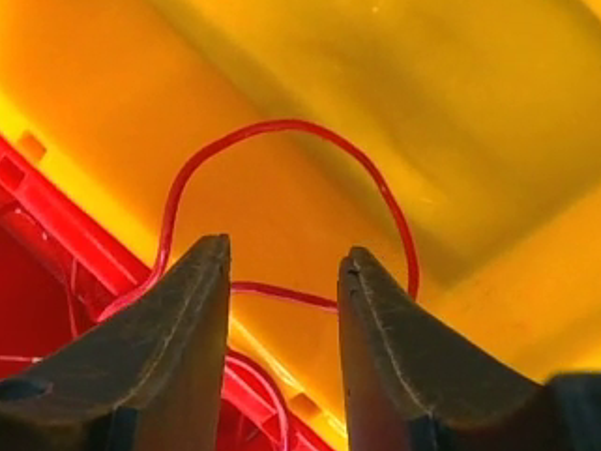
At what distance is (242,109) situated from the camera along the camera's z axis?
21.7cm

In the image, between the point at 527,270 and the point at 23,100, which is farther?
the point at 527,270

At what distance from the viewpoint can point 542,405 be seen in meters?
0.040

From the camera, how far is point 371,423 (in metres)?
0.088

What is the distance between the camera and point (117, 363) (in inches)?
3.34

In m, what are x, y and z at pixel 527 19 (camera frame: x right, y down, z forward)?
(0.060, -0.055, 0.190)

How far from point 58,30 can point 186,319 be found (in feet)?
0.369

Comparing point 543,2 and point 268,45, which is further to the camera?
point 268,45

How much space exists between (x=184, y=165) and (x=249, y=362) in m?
0.048

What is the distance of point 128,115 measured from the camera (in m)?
0.182

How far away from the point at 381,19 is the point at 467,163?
0.160 feet

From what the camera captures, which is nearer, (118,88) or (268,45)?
(118,88)

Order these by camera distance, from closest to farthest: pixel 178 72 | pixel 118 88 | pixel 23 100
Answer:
pixel 23 100, pixel 118 88, pixel 178 72

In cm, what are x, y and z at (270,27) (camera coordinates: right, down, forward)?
(-0.9, -5.9, 21.5)

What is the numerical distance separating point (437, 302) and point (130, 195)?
109 mm

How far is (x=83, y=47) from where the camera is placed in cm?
18.5

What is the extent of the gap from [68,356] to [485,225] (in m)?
0.158

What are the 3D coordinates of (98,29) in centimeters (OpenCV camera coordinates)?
(-5.5, -5.3, 19.4)

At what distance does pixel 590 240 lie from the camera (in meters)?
0.187

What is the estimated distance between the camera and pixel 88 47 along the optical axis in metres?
0.187

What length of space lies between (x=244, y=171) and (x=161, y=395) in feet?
0.415

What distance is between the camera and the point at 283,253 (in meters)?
0.188

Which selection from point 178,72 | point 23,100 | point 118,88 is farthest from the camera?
point 178,72
